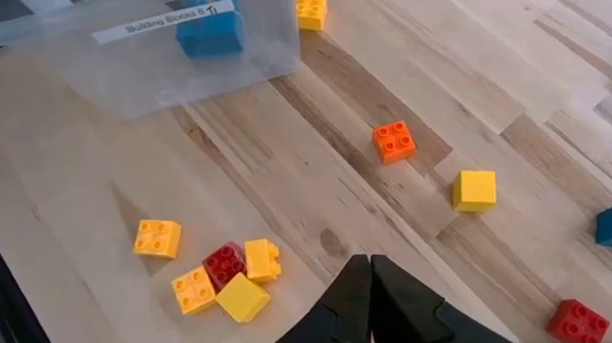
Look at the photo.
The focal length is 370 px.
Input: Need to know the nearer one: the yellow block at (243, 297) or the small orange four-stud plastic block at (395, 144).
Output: yellow block
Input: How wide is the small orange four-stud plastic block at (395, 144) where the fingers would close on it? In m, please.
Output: 0.034
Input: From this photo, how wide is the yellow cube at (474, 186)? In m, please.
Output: 0.035
